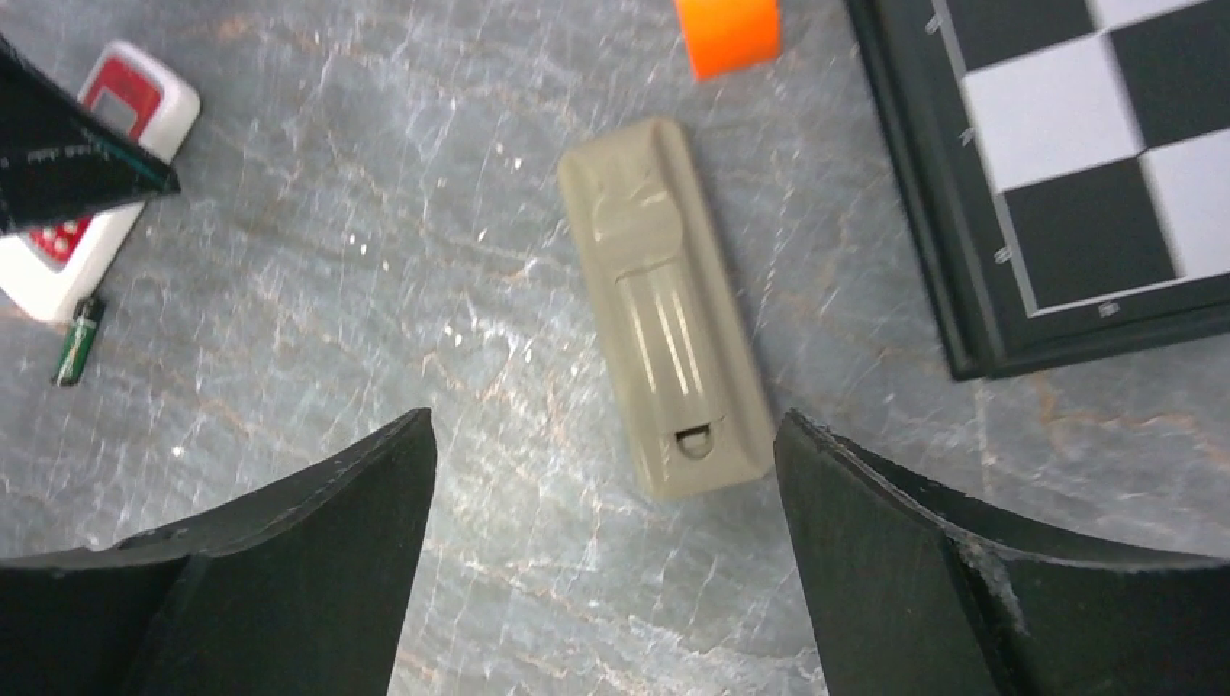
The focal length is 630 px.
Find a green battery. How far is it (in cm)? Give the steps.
Pixel: (79, 341)
Edges: (62, 385), (95, 294)
Size in the image = sqrt((95 - 62)^2 + (385 - 294)^2) = 97 px
Physical size ≈ 4.7 cm
Distance = focal length * physical size / size in the image = 630 * 4.7 / 97 = 30.5 cm
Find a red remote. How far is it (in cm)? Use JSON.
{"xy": [128, 93], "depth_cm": 28.5}
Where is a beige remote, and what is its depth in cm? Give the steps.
Pixel: (667, 305)
Edges: (616, 129), (717, 488)
Size in the image = sqrt((717 - 616)^2 + (488 - 129)^2) = 373 px
Physical size ≈ 12.9 cm
Distance = focal length * physical size / size in the image = 630 * 12.9 / 373 = 21.8 cm
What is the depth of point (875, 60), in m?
0.213
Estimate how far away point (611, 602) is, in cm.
23.2
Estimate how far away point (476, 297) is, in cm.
25.3
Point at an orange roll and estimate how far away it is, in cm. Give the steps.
Pixel: (728, 32)
Edges: (685, 40), (781, 40)
Size in the image = 781 - 685 = 96 px
Physical size ≈ 3.4 cm
Distance = focal length * physical size / size in the image = 630 * 3.4 / 96 = 22.3 cm
